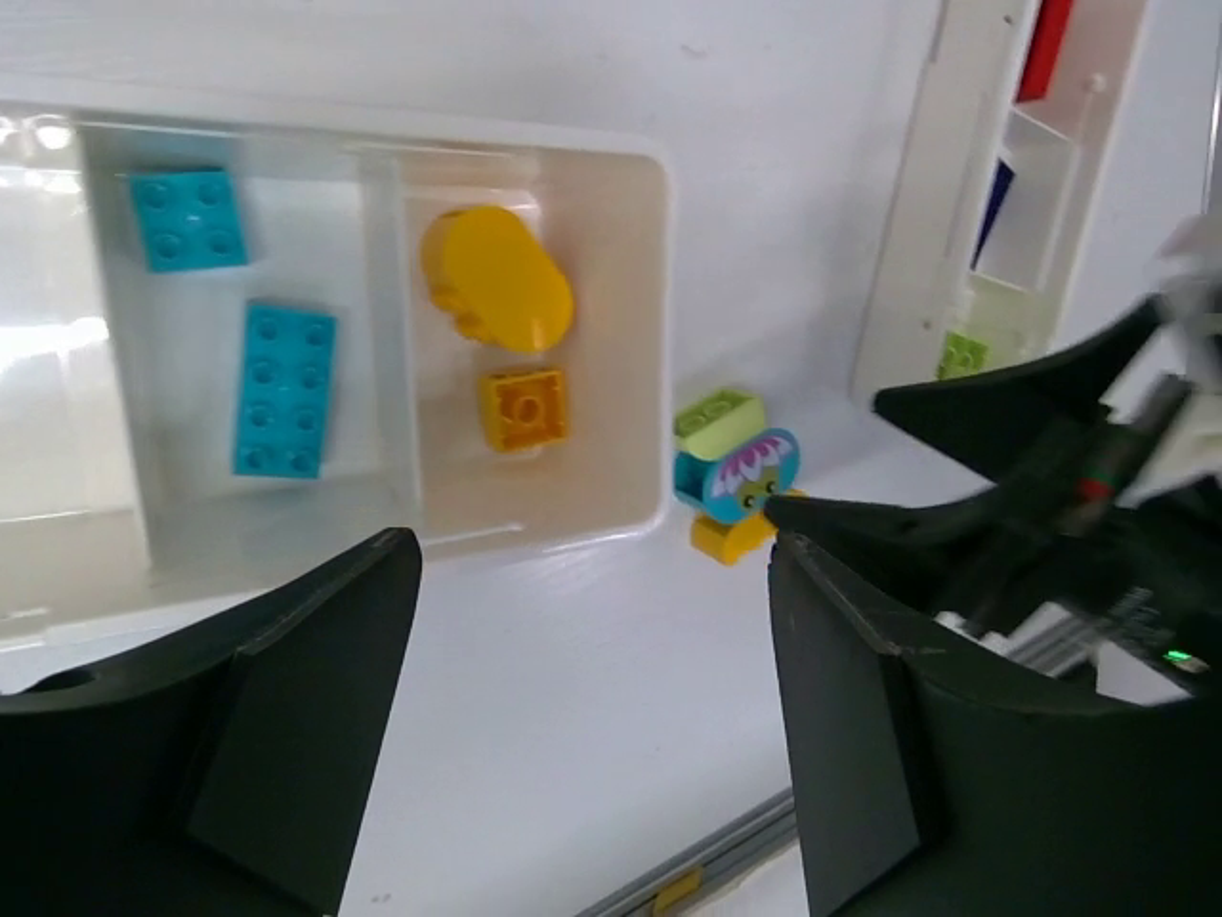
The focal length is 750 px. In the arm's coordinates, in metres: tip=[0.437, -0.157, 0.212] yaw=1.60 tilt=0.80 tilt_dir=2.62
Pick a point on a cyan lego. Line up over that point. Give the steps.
Cyan lego: pixel (291, 344)
Spot straight below the gripper: (411, 434)
Gap right in the image ≈ -0.036 m
Gap up in the image ≈ 0.031 m
Image right, in the arm's axes = (cos(yaw), sin(yaw)) = (cos(1.60), sin(1.60)) = (-0.029, 1.000)
Image up, in the arm's axes = (-sin(yaw), cos(yaw)) = (-1.000, -0.029)
Move = gap right × image right + gap up × image up = -0.036 × (-0.029, 1.000) + 0.031 × (-1.000, -0.029) = (-0.030, -0.037) m
Target = tip + move = (0.437, -0.157) + (-0.030, -0.037) = (0.407, -0.194) m
Length of the move = √((-0.030)² + (-0.037)²) = 0.048 m
Already lined up (within 0.02 m)? 0.048 ≥ 0.02, so no
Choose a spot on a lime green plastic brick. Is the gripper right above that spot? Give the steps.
Lime green plastic brick: pixel (732, 415)
Spot straight below the gripper: (411, 434)
Gap right in the image ≈ 0.163 m
Gap up in the image ≈ -0.009 m, after correcting for the viewing angle (in raw pixels, the point is above the landing spot)
Image right, in the arm's axes = (cos(yaw), sin(yaw)) = (cos(1.60), sin(1.60)) = (-0.029, 1.000)
Image up, in the arm's axes = (-sin(yaw), cos(yaw)) = (-1.000, -0.029)
Move = gap right × image right + gap up × image up = 0.163 × (-0.029, 1.000) + (-0.009) × (-1.000, -0.029) = (0.004, 0.163) m
Target = tip + move = (0.437, -0.157) + (0.004, 0.163) = (0.441, 0.006) m
Length of the move = √(0.004² + 0.163²) = 0.163 m
Lined up (within 0.02 m)? 0.163 ≥ 0.02, so no
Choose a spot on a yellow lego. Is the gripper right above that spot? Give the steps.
Yellow lego: pixel (524, 411)
Spot straight below the gripper: (411, 434)
Gap right in the image ≈ 0.057 m
Gap up in the image ≈ -0.001 m
Image right, in the arm's axes = (cos(yaw), sin(yaw)) = (cos(1.60), sin(1.60)) = (-0.029, 1.000)
Image up, in the arm's axes = (-sin(yaw), cos(yaw)) = (-1.000, -0.029)
Move = gap right × image right + gap up × image up = 0.057 × (-0.029, 1.000) + (-0.001) × (-1.000, -0.029) = (-0.001, 0.057) m
Target = tip + move = (0.437, -0.157) + (-0.001, 0.057) = (0.436, -0.100) m
Length of the move = √((-0.001)² + 0.057²) = 0.057 m
Lined up (within 0.02 m)? 0.057 ≥ 0.02, so no
